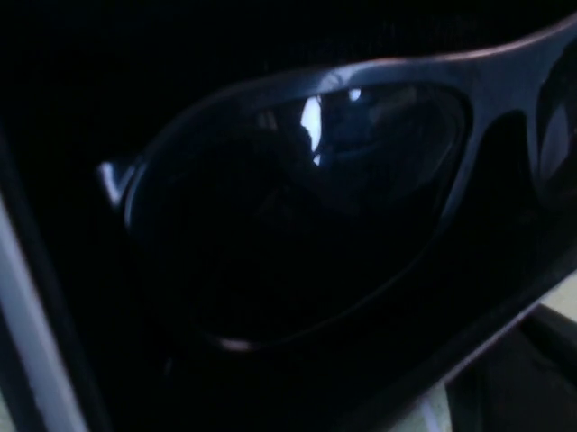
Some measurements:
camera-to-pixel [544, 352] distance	0.087 metres
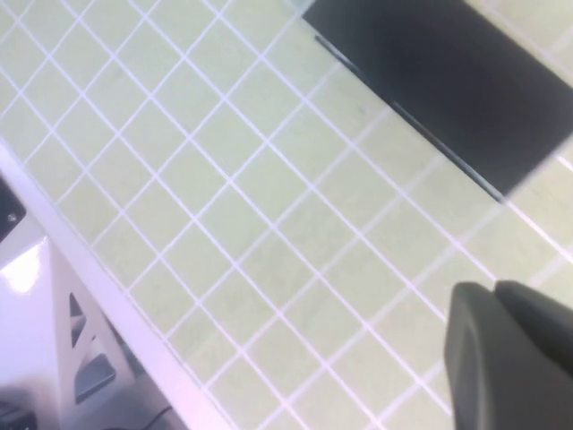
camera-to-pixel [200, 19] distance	0.410 metres
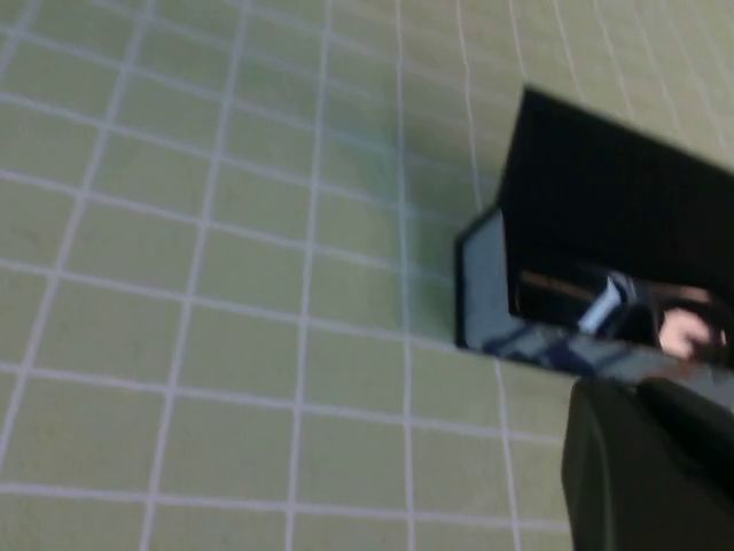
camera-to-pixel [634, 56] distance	0.556 metres
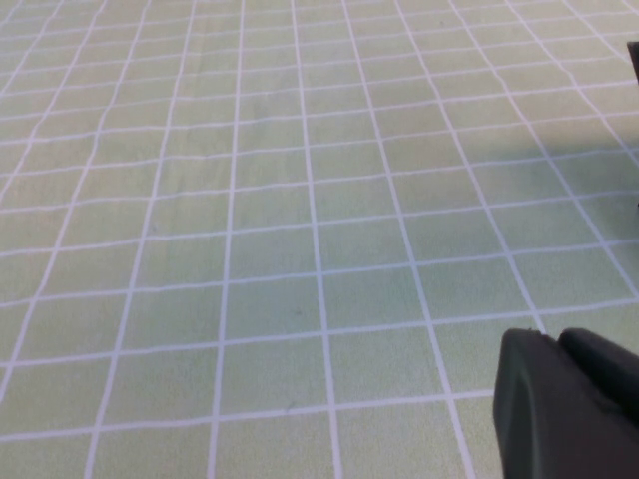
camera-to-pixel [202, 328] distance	0.292 metres
